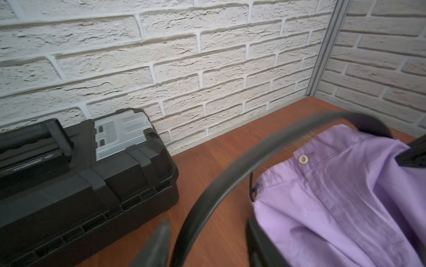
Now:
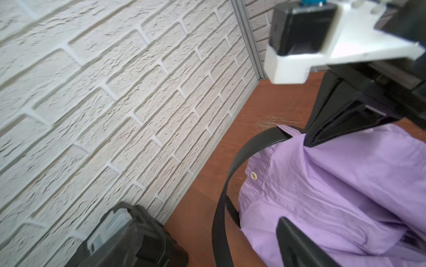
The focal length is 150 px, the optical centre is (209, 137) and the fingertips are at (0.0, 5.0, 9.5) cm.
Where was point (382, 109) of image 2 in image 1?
out of view
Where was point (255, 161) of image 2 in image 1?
[318, 145]
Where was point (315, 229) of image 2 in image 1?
[343, 236]
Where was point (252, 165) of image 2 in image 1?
[309, 148]
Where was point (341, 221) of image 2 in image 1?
[381, 241]
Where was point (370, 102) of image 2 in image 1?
out of view
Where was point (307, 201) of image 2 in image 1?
[356, 206]
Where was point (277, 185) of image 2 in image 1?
[330, 177]
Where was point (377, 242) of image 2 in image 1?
out of view
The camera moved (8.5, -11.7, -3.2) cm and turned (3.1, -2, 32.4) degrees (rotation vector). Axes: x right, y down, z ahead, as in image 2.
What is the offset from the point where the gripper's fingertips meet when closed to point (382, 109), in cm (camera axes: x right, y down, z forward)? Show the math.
Match in image 1: out of view, so can't triangulate
Depth ≈ 13.5 cm
Right of the camera = (x − centre x) × depth ÷ focal length = (382 − 209) × 13.5 ÷ 150 = 15.6 cm
Down from the camera = (y − centre y) × depth ÷ focal length = (109 − 137) × 13.5 ÷ 150 = -2.5 cm
Offset = (right, down, depth) − fingertips = (15.6, -2.5, 13.5) − (0.0, 5.0, 9.5) = (15.6, -7.5, 4.0) cm
Would closing now pinch that exact spot? no
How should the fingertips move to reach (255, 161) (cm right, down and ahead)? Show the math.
Match in image 1: (318, 145)
Lens distortion: small
Without the rotation = (318, 145) rotated by (-3.1, 2, -32.4) degrees = (314, 91)
Disparity in y = 91 − 161 = -70 px
Pixels from centre = 91 − 137 = -46 px
Depth = (focal length × move down − pixels from centre × move ahead) ÷ disparity = (150 × (-11.7) − (-46) × (-3.2)) ÷ (-70) = (-1755 − 147.2) ÷ (-70) = -1902.2 ÷ (-70) = 27.2 cm
Right of the camera ≈ 8.3 cm
Down from the camera ≈ 4.1 cm
Offset = (right, down, depth) − fingertips = (8.3, 4.1, 27.2) − (0.0, 5.0, 9.5) = (8.3, -0.9, 17.7) cm
Would closing now pinch that exact spot? no
